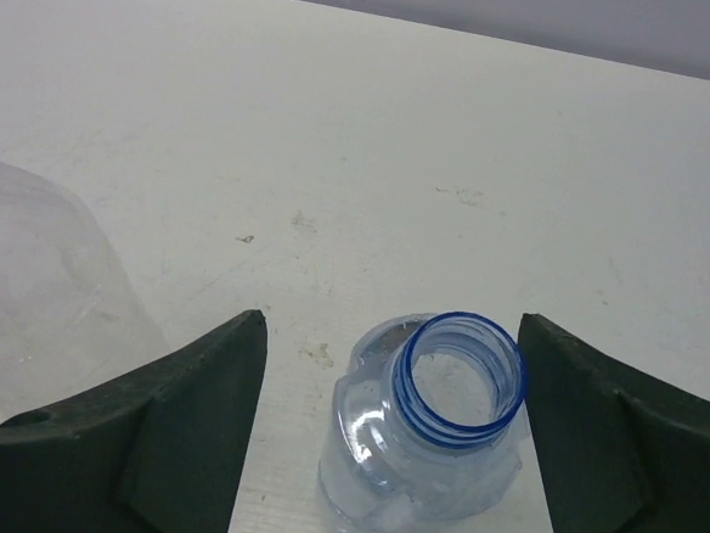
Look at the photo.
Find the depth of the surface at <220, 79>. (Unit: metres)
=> 0.439 metres
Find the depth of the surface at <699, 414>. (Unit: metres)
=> 0.074 metres
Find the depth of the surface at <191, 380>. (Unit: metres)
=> 0.100 metres
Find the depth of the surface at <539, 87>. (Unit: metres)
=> 0.449 metres
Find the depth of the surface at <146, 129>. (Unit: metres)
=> 0.405 metres
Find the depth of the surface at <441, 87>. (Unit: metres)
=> 0.444 metres
